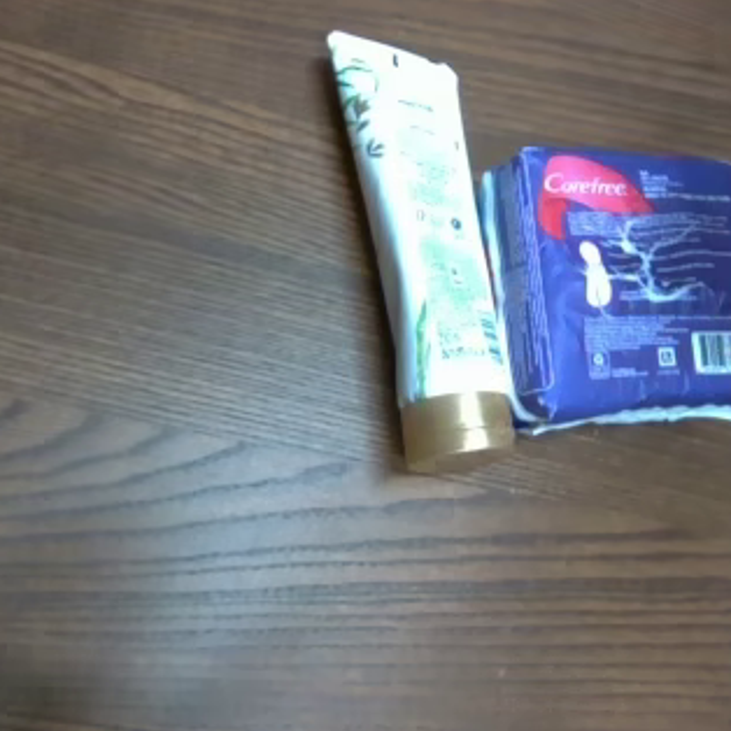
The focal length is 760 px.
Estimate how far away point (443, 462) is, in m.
0.341
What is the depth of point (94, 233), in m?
0.335
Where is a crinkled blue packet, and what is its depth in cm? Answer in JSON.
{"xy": [618, 236], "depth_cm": 33.9}
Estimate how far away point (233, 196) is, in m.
0.356
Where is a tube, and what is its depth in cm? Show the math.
Location: (396, 87)
Opposite edges: (377, 255), (480, 236)
Size in the image = √((480 - 377)² + (255 - 236)²) = 105 px
Physical size ≈ 4.9 cm
Distance from the camera = focal length × physical size / size in the image = 760 × 4.9 / 105 = 35.5 cm
